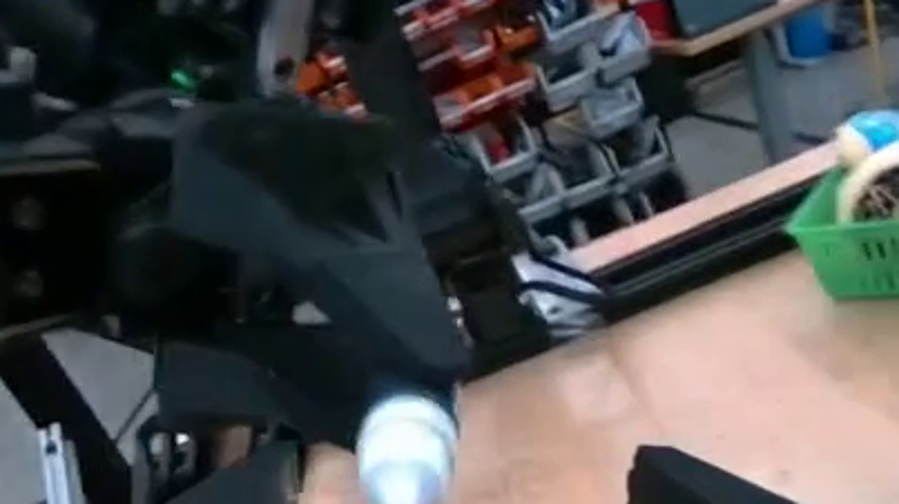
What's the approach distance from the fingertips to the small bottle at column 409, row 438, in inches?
0.6
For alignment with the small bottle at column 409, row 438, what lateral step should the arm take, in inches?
left 0.3
